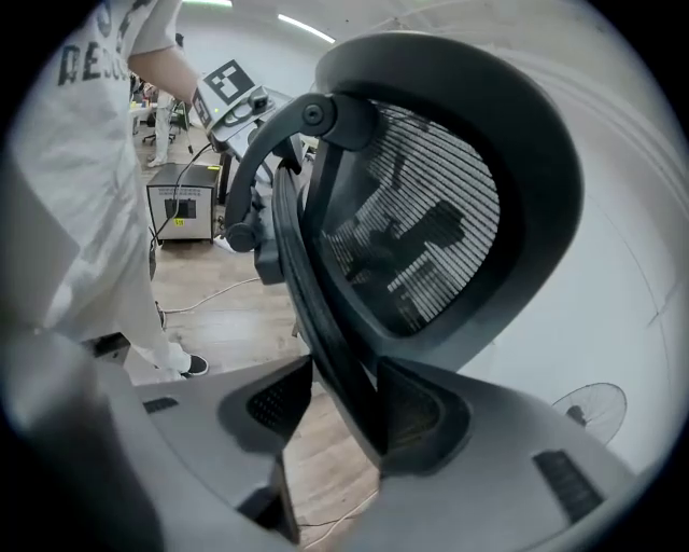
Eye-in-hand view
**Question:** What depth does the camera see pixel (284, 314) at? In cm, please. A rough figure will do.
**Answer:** It's roughly 102cm from the lens.

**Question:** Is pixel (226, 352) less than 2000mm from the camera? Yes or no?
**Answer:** Yes

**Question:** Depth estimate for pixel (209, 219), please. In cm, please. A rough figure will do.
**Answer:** Looks like 86cm.

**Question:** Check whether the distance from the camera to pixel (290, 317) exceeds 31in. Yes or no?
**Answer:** Yes

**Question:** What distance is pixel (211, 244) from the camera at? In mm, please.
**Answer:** Pixel (211, 244) sits about 1009mm away.

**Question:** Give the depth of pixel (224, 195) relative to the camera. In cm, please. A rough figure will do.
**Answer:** 128cm or so.

